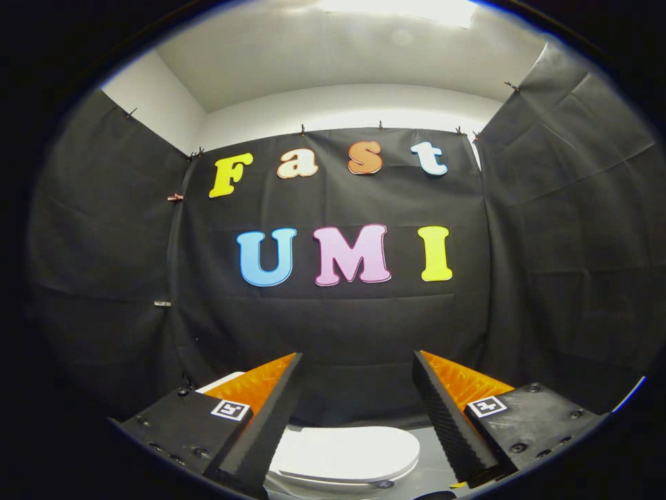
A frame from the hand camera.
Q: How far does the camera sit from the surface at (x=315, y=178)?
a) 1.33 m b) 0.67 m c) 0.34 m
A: a
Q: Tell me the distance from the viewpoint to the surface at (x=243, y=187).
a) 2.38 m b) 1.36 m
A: b
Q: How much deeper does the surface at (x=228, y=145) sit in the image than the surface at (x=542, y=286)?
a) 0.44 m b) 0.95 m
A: b
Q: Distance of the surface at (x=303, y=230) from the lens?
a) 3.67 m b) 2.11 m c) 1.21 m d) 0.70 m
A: c
